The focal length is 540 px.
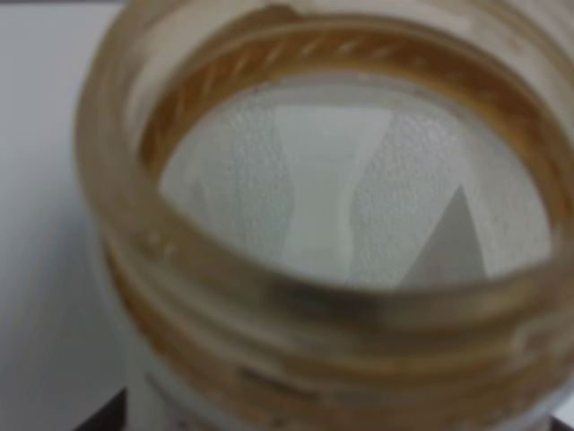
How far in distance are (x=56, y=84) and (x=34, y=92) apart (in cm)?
1.2

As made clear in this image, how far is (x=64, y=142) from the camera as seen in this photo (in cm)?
29.8

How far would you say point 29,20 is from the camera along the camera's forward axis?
0.338 meters

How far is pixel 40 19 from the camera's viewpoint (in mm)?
338

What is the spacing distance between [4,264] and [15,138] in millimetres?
74

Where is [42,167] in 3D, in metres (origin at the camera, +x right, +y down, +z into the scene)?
(-0.130, -0.026, 0.291)

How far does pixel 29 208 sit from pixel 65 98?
0.070 m

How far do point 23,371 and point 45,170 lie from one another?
10.4 cm

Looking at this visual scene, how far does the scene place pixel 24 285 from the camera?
26.1 cm

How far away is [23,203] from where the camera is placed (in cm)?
28.1

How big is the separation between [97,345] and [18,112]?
144 mm

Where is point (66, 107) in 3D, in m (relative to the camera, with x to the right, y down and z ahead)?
(-0.124, -0.061, 0.308)

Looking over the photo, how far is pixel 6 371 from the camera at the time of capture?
0.801 ft

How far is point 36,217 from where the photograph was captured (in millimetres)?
277

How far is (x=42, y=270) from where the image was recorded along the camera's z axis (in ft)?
0.868

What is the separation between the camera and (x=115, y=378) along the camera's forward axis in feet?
0.800

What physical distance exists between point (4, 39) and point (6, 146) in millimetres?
78

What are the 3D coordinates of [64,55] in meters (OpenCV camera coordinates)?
(-0.132, -0.095, 0.325)
